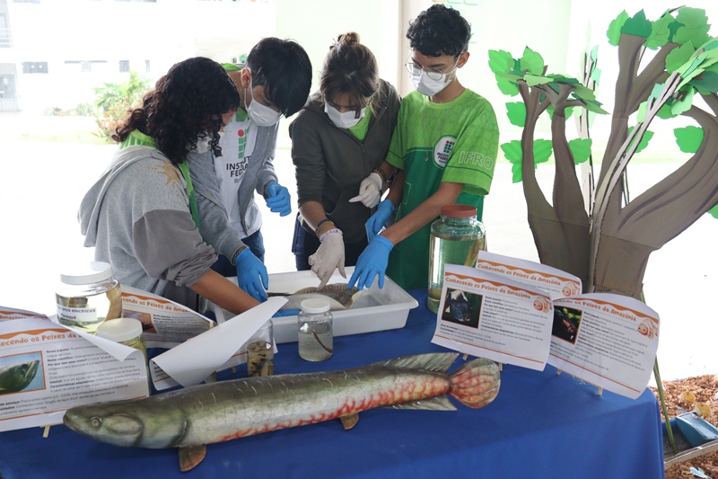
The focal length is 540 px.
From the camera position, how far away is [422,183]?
184 centimetres

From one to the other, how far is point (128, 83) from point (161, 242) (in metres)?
10.9

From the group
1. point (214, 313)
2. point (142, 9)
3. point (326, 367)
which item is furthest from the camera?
point (142, 9)

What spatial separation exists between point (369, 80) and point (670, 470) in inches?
67.5

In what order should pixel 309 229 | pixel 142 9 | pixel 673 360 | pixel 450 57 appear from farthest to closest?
pixel 142 9 → pixel 673 360 → pixel 309 229 → pixel 450 57

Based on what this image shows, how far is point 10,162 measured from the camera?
9.66m

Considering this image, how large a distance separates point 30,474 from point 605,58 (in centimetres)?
177

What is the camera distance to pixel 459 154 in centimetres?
169

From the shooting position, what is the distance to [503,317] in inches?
46.9

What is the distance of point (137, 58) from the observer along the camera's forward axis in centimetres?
1065

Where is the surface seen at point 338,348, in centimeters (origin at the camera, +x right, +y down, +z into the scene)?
(-5, 26, 129)

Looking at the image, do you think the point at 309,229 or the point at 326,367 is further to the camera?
the point at 309,229

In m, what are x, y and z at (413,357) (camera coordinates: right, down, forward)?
(0.11, 0.24, 1.12)

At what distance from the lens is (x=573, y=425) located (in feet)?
3.41

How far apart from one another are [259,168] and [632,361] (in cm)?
135

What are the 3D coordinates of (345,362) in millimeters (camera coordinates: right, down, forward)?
(-29, 278, 1218)

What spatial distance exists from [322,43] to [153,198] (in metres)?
10.4

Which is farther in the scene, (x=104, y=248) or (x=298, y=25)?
(x=298, y=25)

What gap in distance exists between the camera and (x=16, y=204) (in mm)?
7160

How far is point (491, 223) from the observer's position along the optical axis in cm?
645

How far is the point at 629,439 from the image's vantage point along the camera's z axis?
3.61ft

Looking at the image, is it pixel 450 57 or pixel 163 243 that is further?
pixel 450 57

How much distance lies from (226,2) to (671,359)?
10026 millimetres
